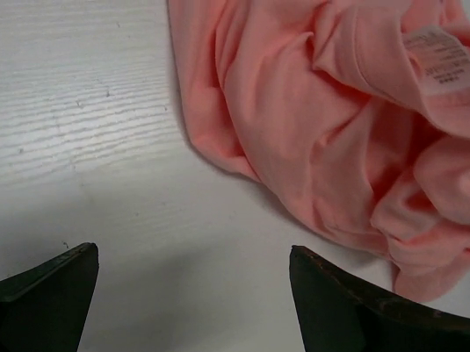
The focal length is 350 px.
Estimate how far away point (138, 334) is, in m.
0.223
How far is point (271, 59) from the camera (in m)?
0.189
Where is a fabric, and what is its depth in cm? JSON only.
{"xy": [314, 98], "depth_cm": 18.7}
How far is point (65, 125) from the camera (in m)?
0.195
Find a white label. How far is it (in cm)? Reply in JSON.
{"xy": [445, 63], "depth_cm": 15.9}
